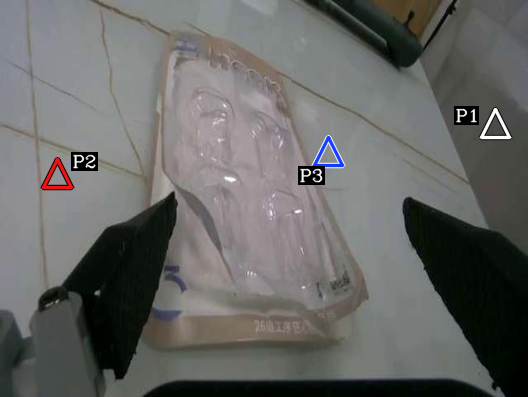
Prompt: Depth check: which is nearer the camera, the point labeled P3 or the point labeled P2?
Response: point labeled P2

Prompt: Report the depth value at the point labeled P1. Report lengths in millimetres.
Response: 948

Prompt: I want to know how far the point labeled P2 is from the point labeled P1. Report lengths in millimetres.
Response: 1264

